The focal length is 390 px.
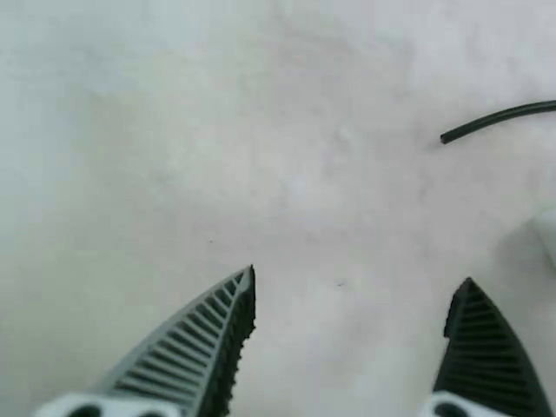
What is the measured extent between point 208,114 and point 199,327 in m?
0.102

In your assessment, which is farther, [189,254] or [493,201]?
[189,254]

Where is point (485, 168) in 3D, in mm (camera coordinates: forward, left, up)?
(148, -78, 15)

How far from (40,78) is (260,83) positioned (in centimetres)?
10.9

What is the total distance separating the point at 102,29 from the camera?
182 mm

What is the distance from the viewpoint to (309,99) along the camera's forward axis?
0.530ft

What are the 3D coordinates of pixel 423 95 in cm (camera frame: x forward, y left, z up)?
(15.3, -5.6, 4.4)

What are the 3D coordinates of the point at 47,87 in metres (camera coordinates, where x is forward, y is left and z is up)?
(0.187, 0.110, 0.058)

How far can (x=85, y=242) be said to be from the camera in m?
0.182

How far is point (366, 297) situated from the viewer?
0.512 ft

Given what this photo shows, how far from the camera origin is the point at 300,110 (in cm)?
16.2

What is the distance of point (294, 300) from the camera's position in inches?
6.37

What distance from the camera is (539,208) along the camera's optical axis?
0.144 meters

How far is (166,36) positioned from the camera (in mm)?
175

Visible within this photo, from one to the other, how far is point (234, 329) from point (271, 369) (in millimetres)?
72

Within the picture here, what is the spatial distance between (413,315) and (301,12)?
13.0 cm

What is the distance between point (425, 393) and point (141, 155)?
0.154 metres

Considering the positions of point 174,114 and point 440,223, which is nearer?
point 440,223

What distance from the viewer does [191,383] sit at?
0.270 feet

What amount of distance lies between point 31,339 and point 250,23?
17.7 cm

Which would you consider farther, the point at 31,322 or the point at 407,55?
the point at 31,322
